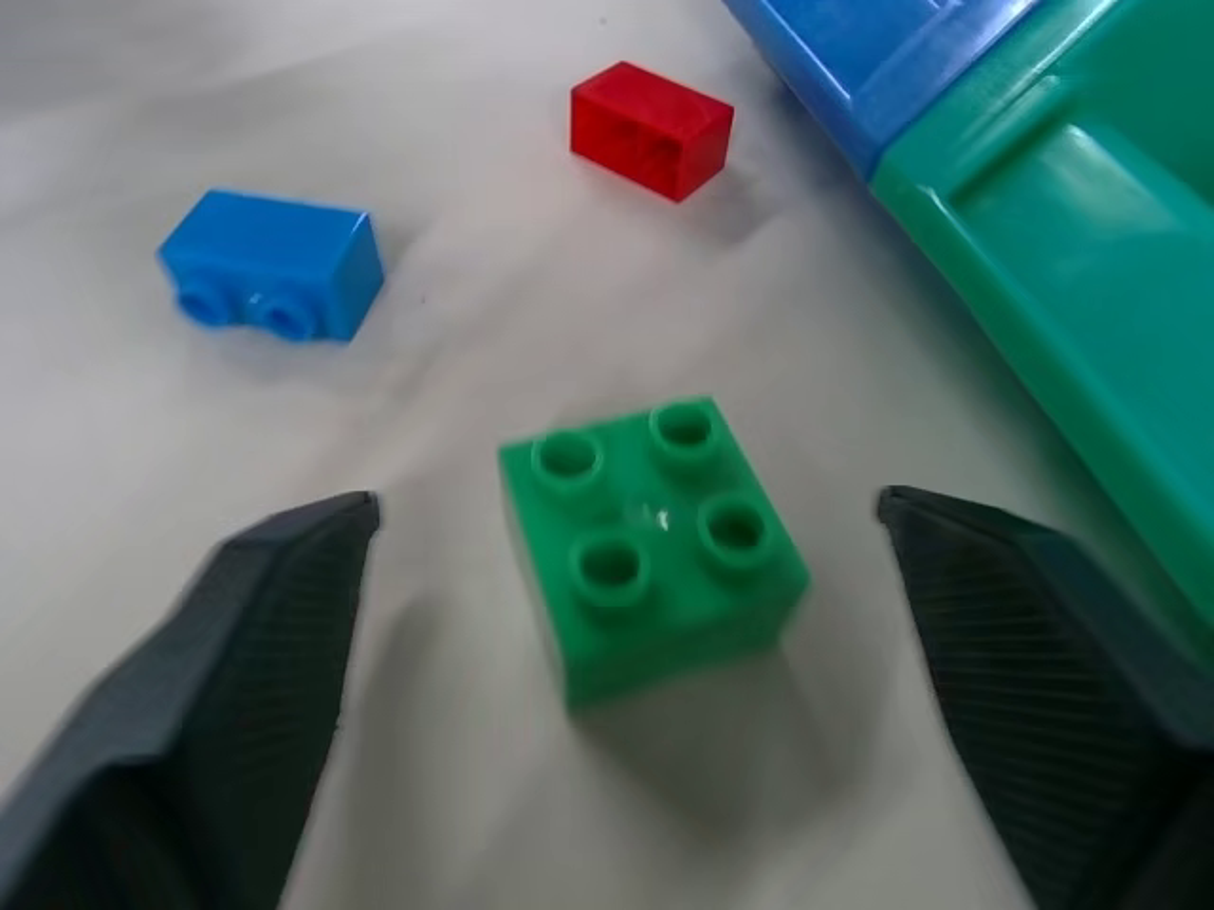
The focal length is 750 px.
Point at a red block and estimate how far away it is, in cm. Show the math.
Position in the image: (642, 124)
Edge pixels: (572, 98), (724, 162)
Size in the image = sqrt((724 - 572)**2 + (162 - 98)**2) = 165 px
Actual size ~ 3.9 cm
Depth = focal length * actual size / size in the image = 750 * 3.9 / 165 = 17.7 cm
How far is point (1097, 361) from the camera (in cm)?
9.9
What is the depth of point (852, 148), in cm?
13.4
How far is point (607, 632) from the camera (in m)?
0.089
